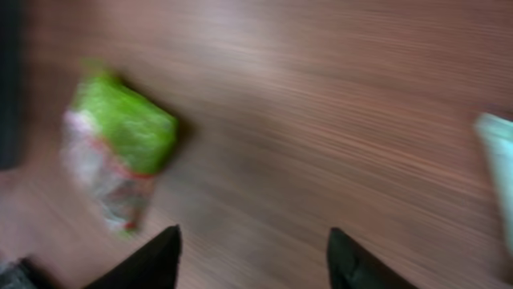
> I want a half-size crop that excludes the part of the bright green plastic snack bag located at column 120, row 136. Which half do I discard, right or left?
left
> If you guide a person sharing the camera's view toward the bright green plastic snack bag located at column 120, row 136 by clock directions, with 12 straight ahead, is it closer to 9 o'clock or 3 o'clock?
9 o'clock
